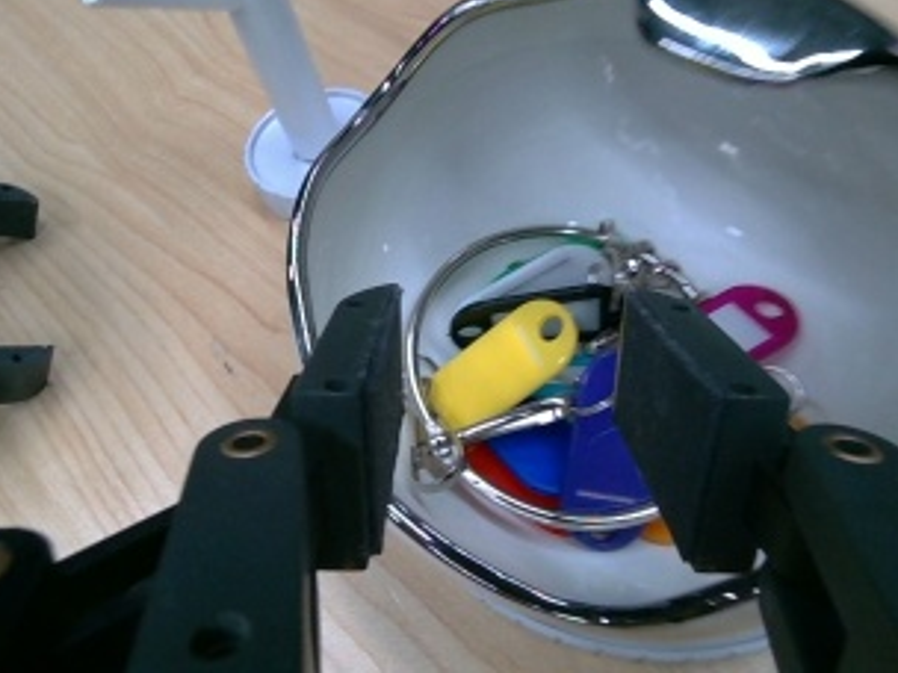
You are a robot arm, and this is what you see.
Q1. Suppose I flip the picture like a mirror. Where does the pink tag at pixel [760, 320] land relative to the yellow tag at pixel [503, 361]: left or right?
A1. left

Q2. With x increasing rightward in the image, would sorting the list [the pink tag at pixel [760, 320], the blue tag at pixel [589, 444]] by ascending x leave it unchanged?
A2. no

